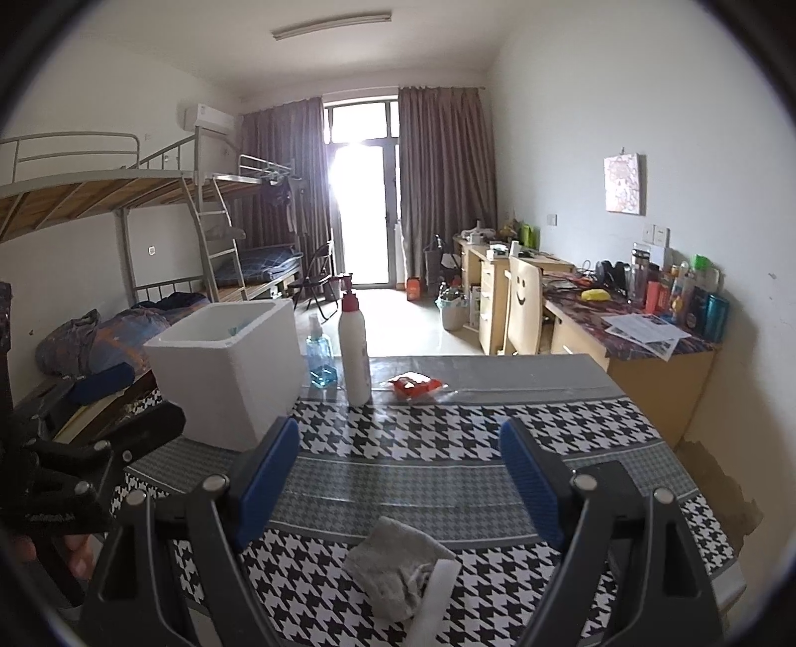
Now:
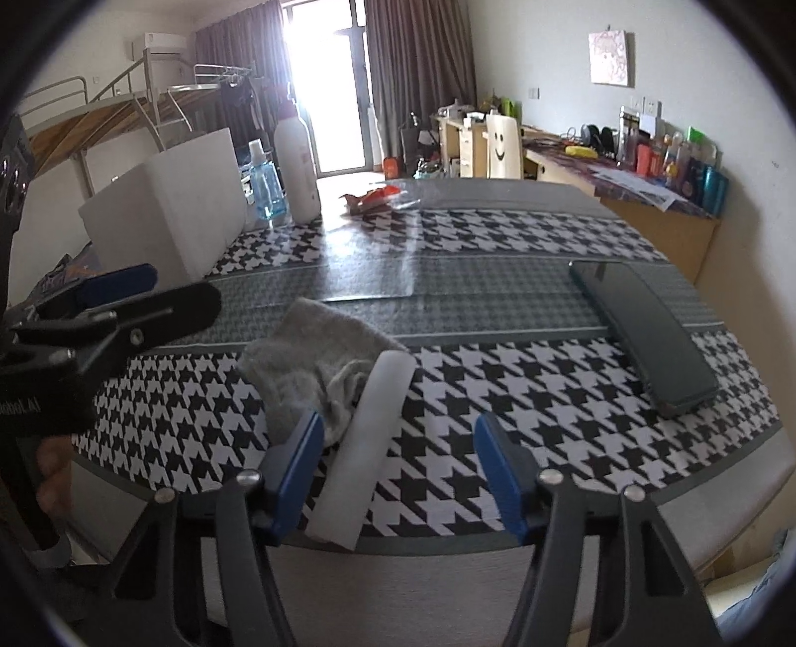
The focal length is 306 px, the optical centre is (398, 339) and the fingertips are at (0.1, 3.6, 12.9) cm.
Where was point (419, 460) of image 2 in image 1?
[460, 621]
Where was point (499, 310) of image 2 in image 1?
[516, 519]
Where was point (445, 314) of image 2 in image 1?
[478, 524]
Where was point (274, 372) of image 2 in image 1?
[372, 573]
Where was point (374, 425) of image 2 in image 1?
[435, 605]
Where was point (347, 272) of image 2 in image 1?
[404, 477]
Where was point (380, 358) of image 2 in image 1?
[438, 563]
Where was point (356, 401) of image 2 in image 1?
[423, 588]
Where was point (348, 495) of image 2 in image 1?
[420, 644]
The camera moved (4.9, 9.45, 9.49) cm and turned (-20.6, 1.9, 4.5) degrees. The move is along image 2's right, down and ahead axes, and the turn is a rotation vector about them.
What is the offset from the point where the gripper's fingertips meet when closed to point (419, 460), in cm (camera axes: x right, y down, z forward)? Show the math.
Same point in image 1: (460, 621)
Lens distortion: too large to triangulate
Estimated depth ≈ 14.1 cm
Right of the camera ≈ 1.0 cm
Down from the camera ≈ 5.9 cm
Offset = (right, down, depth) - fingertips = (1.0, 5.9, 14.1) - (0.1, 3.6, 12.9) = (0.9, 2.3, 1.2) cm
Is that point where the fingertips would close? no
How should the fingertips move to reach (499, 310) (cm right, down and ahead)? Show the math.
Same point in image 1: (516, 519)
Lens distortion: too large to triangulate
Estimated depth ≈ 21.5 cm
Right of the camera ≈ 7.4 cm
Down from the camera ≈ -2.1 cm
Offset = (right, down, depth) - fingertips = (7.4, -2.1, 21.5) - (0.1, 3.6, 12.9) = (7.3, -5.7, 8.6) cm
Is that point where the fingertips would close? no
